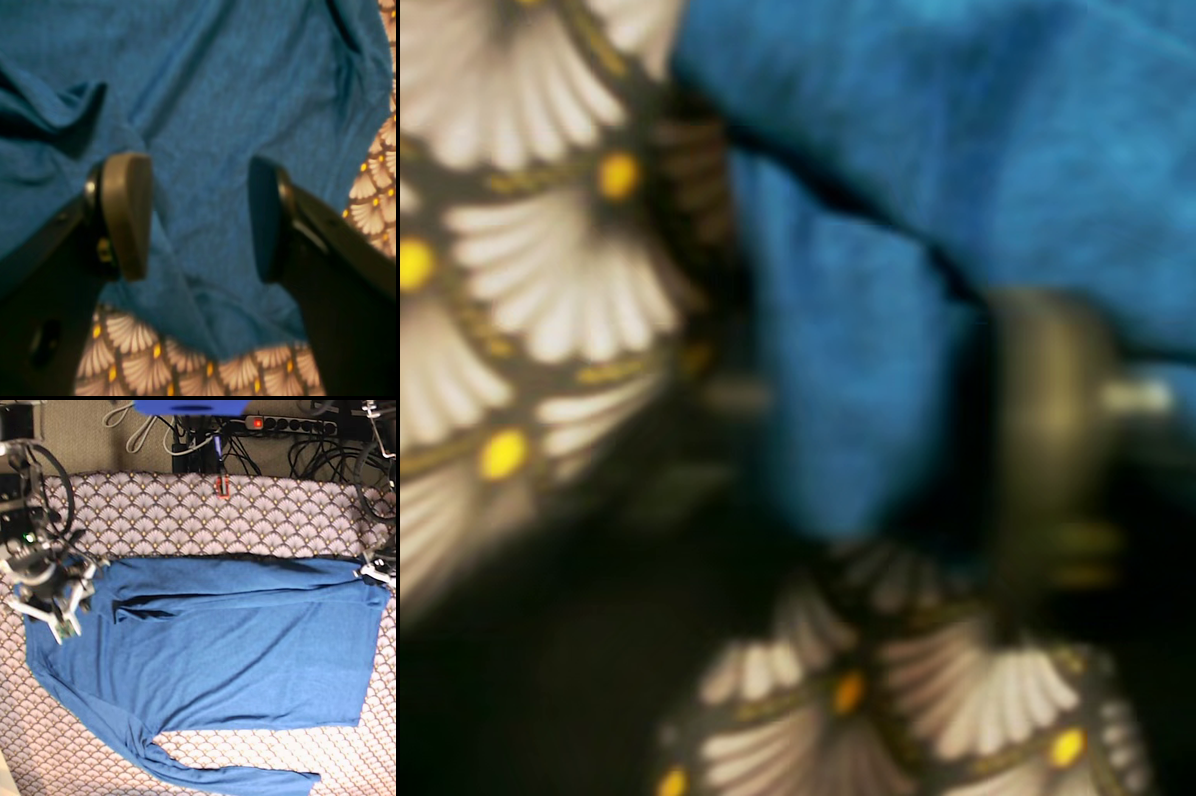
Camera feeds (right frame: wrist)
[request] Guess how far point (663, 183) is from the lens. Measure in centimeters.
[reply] 11.8cm
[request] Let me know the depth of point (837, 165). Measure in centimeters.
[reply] 10.0cm
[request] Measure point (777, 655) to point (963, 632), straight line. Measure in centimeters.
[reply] 2.9cm
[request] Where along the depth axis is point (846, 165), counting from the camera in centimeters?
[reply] 10.0cm
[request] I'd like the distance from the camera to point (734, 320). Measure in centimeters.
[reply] 11.7cm
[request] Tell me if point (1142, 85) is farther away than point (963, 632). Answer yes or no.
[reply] no
